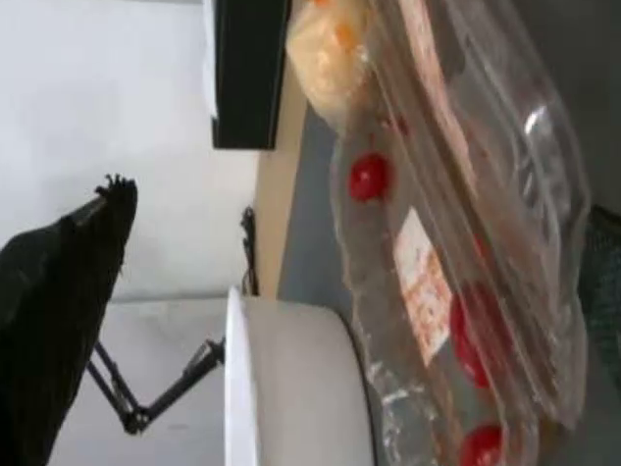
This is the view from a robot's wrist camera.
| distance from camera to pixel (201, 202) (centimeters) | 98 |
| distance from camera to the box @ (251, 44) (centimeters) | 63 |
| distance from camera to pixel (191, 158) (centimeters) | 91 |
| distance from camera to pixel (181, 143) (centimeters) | 88 |
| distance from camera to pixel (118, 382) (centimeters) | 97 |
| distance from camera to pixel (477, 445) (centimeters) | 20 |
